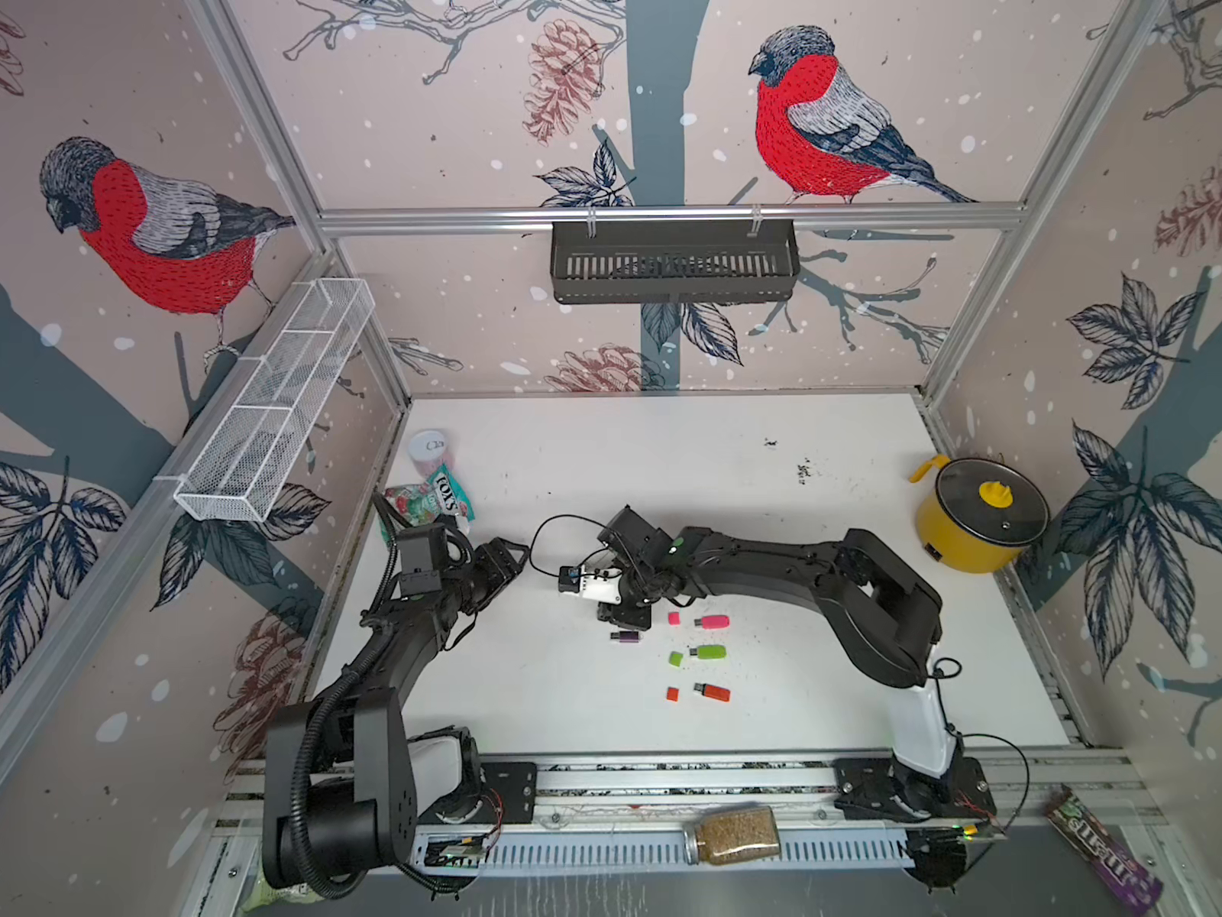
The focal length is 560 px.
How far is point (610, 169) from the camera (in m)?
0.92
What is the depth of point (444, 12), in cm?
75.8
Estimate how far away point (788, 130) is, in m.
0.88
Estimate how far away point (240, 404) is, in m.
0.74
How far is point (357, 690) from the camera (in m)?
0.46
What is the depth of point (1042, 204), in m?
0.91
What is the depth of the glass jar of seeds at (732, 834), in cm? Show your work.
Opposite edges: (683, 834), (780, 834)
True size: about 11.8 cm
Size in pixels = 780 - 683 = 97 px
Distance = focal length * true size / size in pixels = 560 * 11.8 / 97 = 68.1 cm
